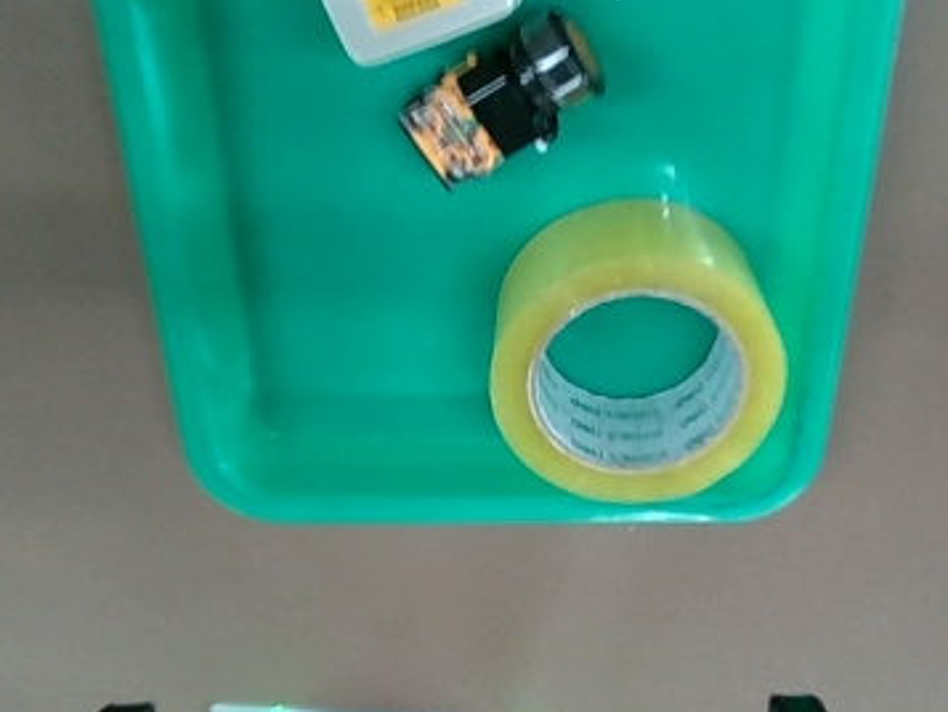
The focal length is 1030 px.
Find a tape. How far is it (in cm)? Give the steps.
Position in the image: (665, 445)
Opposite edges: (638, 200), (638, 500)
Size in pixels = 500 - 200 = 300 px
Physical size ≈ 11.9 cm
Depth = focal length · physical size / size in pixels = 1030 · 11.9 / 300 = 40.9 cm
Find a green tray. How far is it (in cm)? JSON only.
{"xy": [327, 280], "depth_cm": 41.6}
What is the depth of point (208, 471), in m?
0.43
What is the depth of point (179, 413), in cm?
41.7
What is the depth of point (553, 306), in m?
0.36
